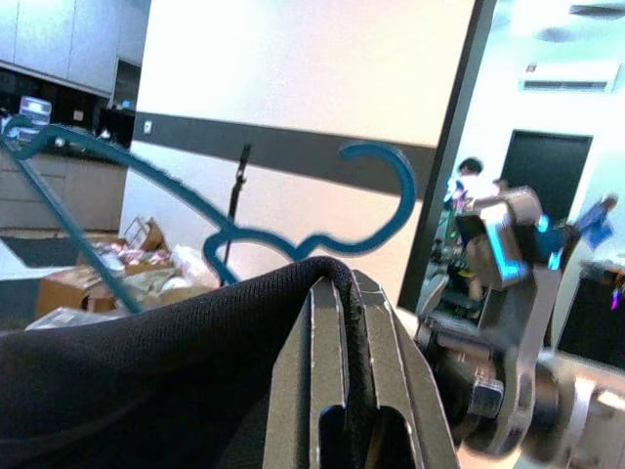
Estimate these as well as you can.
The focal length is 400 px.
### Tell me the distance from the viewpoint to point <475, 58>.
Approx. 92.1 centimeters

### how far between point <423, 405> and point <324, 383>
Approx. 1.6 centimeters

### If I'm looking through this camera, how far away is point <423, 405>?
Approx. 6.3 centimeters

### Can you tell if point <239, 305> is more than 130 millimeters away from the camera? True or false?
False

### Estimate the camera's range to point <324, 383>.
Approx. 6.3 centimeters

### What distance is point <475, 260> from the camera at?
Approx. 20.2 centimeters

